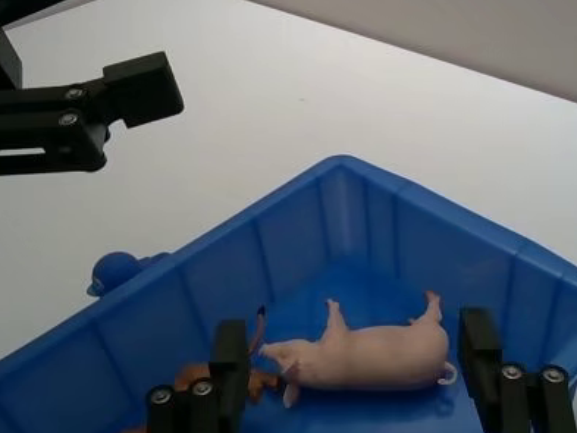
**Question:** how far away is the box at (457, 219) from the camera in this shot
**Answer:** Roughly 29.1 centimetres

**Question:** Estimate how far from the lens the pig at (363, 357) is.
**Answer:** Roughly 28.8 centimetres

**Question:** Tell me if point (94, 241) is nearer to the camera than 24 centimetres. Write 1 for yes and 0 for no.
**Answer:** 0

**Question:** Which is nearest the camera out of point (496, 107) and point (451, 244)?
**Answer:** Point (451, 244)

